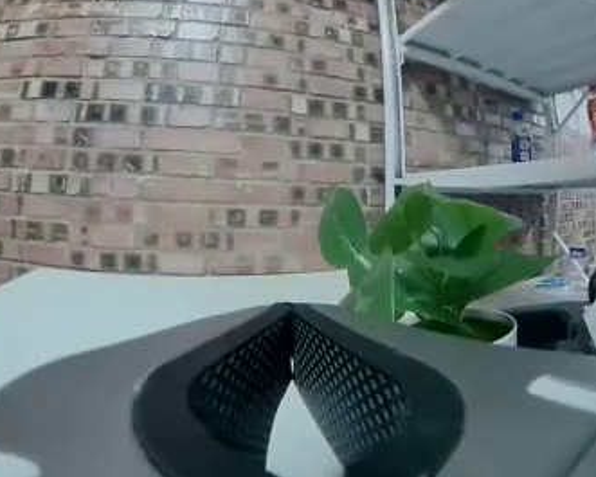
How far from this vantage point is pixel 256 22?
22.85 inches

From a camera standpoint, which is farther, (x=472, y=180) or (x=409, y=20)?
(x=409, y=20)

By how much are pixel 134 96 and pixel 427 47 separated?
2.873 ft

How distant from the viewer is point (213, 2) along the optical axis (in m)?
0.54

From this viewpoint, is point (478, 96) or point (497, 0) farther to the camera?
point (478, 96)

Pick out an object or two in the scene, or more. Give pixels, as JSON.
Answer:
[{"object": "plant", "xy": [427, 258]}]

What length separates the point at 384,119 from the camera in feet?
2.40

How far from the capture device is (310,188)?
70.1cm

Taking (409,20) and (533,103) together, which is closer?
(409,20)

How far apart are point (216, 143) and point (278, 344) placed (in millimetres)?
606

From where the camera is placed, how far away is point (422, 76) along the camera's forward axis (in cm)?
75.0

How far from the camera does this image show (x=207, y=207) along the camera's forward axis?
2.091 feet

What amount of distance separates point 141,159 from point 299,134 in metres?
0.41

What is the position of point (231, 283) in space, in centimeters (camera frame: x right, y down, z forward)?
(-15.6, 10.9, 64.3)

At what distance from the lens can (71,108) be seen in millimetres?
499

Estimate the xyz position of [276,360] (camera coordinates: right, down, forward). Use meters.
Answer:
(-0.008, 0.049, 0.108)

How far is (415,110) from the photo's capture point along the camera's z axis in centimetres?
75.9

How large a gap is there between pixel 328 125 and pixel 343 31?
0.31 m
